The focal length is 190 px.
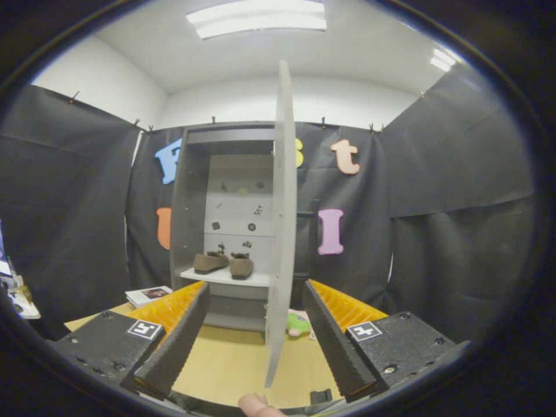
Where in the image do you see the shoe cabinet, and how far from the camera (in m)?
(190, 190), 0.705 m

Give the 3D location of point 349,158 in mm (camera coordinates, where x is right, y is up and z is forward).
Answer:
(475, 367, 1119)

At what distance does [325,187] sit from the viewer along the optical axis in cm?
110.0

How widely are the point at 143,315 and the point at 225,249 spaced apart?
2.581 feet

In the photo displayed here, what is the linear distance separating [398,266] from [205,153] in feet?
4.185

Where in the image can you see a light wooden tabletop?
(233, 365)

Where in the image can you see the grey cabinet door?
[281, 232]

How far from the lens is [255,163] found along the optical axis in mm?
896

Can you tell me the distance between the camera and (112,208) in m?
0.881

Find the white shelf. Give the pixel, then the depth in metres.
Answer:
(227, 278), 0.610 metres

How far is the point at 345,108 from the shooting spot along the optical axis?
1370 millimetres

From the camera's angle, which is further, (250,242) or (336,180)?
(336,180)

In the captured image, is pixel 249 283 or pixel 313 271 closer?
pixel 249 283

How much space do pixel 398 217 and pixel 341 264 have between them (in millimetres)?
479

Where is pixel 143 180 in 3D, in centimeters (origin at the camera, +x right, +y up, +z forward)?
(-93.7, 22.9, 104.8)

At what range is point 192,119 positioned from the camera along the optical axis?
1.584 m

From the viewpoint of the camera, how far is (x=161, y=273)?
3.140 feet

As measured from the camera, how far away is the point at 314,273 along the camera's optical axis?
41.33 inches

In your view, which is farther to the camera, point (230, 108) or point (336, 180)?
point (230, 108)

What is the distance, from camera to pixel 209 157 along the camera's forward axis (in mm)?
897

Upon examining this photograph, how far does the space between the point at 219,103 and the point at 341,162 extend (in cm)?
145.0
